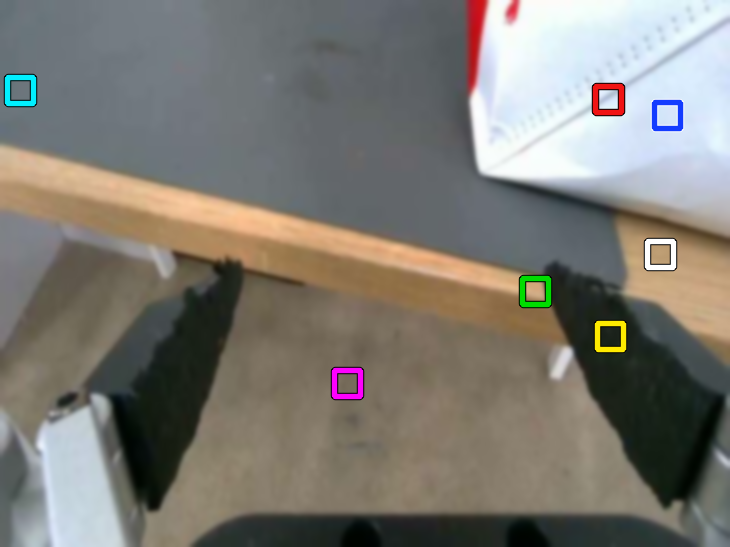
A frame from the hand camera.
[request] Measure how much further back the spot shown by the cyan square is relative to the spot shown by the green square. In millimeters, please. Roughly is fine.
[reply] The gap is 101 millimeters.
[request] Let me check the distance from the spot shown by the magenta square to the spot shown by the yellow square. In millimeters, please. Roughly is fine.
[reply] 966 millimeters or so.
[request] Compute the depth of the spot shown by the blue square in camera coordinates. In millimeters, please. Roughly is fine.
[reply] Estimated at 188 millimeters.
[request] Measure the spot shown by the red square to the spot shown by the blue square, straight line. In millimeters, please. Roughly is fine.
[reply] roughly 27 millimeters
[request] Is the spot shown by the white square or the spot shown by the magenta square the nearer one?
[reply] The spot shown by the white square, it seems.
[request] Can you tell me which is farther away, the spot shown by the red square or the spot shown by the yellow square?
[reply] the spot shown by the red square
